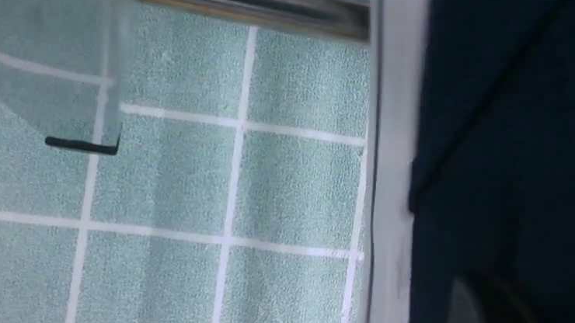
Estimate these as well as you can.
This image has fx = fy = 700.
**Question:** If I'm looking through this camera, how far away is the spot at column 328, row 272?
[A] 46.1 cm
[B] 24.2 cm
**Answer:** B

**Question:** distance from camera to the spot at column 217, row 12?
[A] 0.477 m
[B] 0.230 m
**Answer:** B

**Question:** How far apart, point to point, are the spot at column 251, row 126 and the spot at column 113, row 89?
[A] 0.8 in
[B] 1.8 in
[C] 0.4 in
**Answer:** B

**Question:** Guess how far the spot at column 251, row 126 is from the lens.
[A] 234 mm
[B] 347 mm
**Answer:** A

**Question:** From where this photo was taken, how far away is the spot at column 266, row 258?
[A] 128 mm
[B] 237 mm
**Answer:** B

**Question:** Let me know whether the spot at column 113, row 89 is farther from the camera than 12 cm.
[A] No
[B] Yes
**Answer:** B

